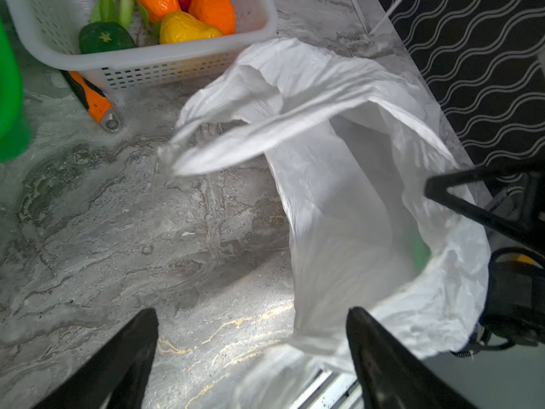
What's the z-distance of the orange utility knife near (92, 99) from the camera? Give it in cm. 26.5 cm.
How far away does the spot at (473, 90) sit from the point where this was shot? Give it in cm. 51.1 cm.
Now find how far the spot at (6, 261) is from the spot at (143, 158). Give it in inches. 6.8 in.
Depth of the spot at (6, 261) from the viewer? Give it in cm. 22.5 cm.
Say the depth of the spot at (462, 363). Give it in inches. 16.5 in.
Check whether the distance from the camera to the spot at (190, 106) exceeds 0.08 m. Yes.
